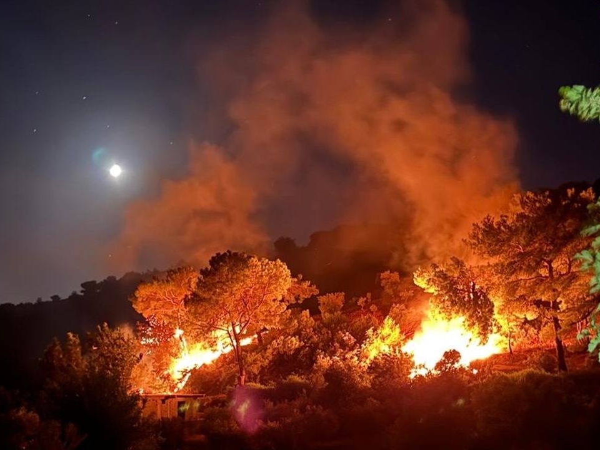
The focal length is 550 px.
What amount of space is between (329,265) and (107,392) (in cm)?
6321

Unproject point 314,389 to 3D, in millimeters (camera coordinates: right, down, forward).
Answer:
(735, 8031, 26804)

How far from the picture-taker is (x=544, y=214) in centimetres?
2173

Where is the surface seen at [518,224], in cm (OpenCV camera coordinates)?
(899, -1, 2202)

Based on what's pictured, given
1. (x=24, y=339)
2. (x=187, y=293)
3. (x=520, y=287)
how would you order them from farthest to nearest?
(x=24, y=339)
(x=187, y=293)
(x=520, y=287)

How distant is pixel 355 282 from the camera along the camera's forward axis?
6782cm

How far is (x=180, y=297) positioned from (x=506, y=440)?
24.6 meters

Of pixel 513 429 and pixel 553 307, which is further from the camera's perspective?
pixel 553 307

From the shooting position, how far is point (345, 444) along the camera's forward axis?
20.4 meters

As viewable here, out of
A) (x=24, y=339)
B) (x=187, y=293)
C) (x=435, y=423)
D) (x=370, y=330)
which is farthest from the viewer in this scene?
(x=24, y=339)

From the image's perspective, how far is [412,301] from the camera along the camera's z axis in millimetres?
41504

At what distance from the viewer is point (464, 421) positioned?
17.8 metres

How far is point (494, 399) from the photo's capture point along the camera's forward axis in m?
16.9

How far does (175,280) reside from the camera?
35.4 metres

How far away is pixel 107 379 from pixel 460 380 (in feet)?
44.6

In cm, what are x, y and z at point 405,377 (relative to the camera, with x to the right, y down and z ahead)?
(481, 695, 2473)

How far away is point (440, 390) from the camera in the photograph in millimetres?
21440

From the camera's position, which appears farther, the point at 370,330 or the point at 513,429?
the point at 370,330

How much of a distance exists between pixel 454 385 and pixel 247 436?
850 centimetres

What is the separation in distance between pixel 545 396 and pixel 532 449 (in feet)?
7.62

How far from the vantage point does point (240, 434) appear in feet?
72.3

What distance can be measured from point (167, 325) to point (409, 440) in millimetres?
23983

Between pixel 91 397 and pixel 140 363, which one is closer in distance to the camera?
pixel 91 397
